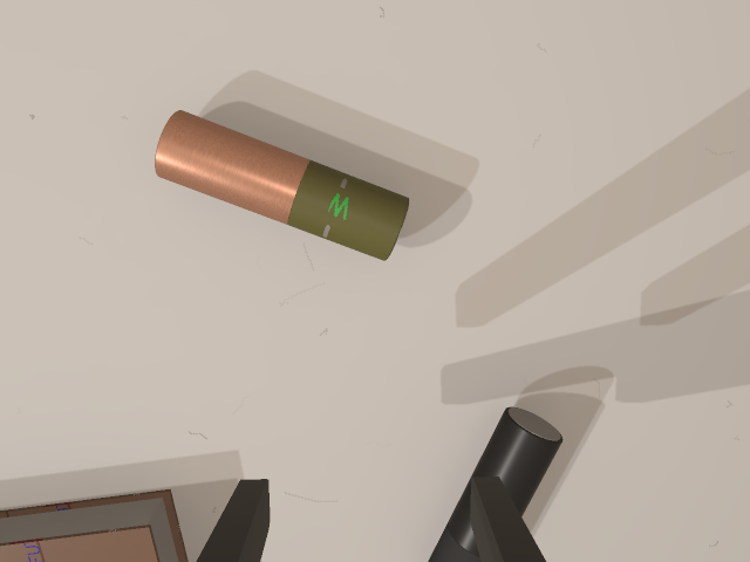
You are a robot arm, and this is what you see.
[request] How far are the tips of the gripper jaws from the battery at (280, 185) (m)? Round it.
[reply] 0.06 m
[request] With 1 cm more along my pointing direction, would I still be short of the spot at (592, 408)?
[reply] yes
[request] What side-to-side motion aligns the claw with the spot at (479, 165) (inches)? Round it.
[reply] right by 1 in
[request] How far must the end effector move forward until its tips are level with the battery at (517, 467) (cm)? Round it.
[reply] 2 cm
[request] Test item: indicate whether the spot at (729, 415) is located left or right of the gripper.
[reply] right
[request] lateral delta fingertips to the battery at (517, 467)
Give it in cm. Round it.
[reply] right by 3 cm
